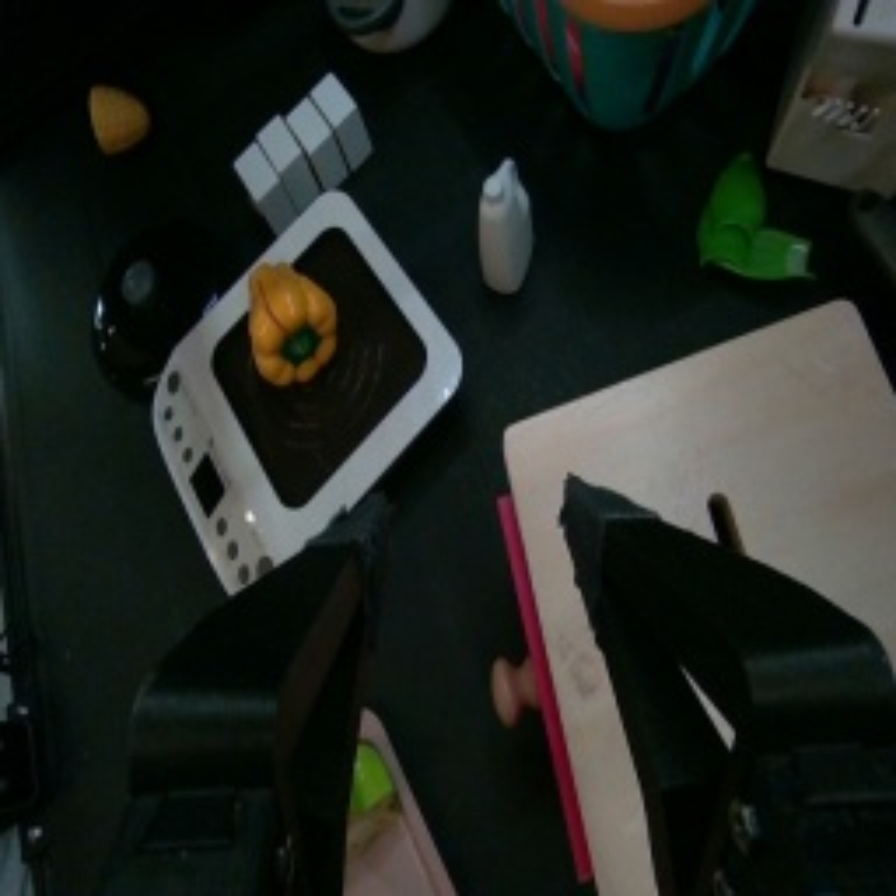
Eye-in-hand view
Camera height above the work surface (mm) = 328
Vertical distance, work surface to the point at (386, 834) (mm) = 0
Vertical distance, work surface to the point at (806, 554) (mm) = 105
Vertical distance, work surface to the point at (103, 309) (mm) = 16
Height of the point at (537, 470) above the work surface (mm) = 106
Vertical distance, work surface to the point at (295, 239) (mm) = 30
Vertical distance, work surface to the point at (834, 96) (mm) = 55
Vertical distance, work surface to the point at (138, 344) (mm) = 17
